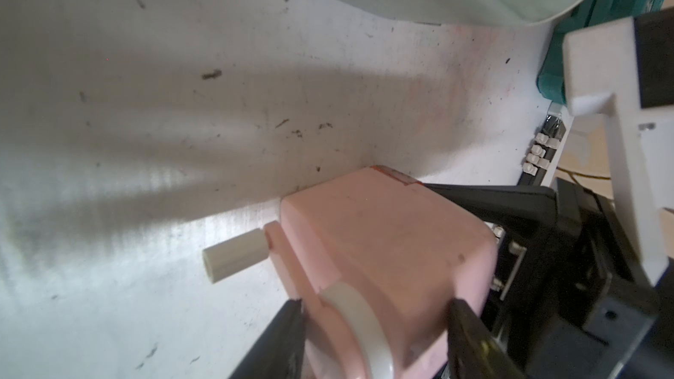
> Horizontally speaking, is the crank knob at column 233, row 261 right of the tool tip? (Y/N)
N.
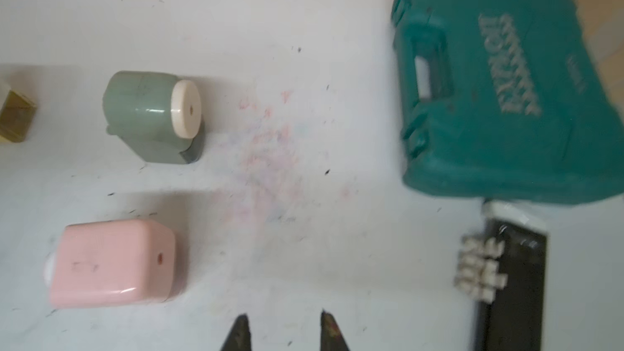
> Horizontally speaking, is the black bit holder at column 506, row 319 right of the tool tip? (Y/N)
Y.
